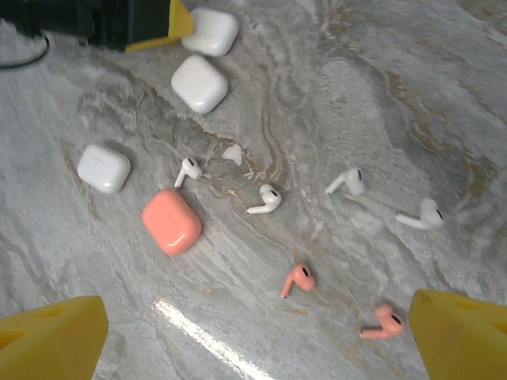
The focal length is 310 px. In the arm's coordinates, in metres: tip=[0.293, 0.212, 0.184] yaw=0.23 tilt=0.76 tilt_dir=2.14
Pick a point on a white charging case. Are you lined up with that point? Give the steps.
White charging case: pixel (198, 82)
Spot straight below the gripper: (321, 284)
Gap right in the image ≈ -0.103 m
Gap up in the image ≈ 0.188 m
Image right, in the arm's axes = (cos(yaw), sin(yaw)) = (cos(0.23), sin(0.23)) = (0.974, 0.228)
Image up, in the arm's axes = (-sin(yaw), cos(yaw)) = (-0.228, 0.974)
Move = gap right · image right + gap up · image up = -0.103 · (0.974, 0.228) + 0.188 · (-0.228, 0.974) = (-0.143, 0.160) m
New position = tip + move = (0.293, 0.212) + (-0.143, 0.160) = (0.150, 0.372) m
Distance to move = √((-0.143)² + 0.160²) = 0.215 m
Lined up (within 0.02 m)? 0.215 ≥ 0.02, so no
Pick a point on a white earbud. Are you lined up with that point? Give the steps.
White earbud: pixel (272, 197)
Spot straight below the gripper: (321, 284)
Gap right in the image ≈ -0.035 m
Gap up in the image ≈ 0.071 m
Image right, in the arm's axes = (cos(yaw), sin(yaw)) = (cos(0.23), sin(0.23)) = (0.974, 0.228)
Image up, in the arm's axes = (-sin(yaw), cos(yaw)) = (-0.228, 0.974)
Move = gap right · image right + gap up · image up = -0.035 · (0.974, 0.228) + 0.071 · (-0.228, 0.974) = (-0.050, 0.061) m
New position = tip + move = (0.293, 0.212) + (-0.050, 0.061) = (0.243, 0.273) m
Distance to move = √((-0.050)² + 0.061²) = 0.079 m
Lined up (within 0.02 m)? 0.079 ≥ 0.02, so no
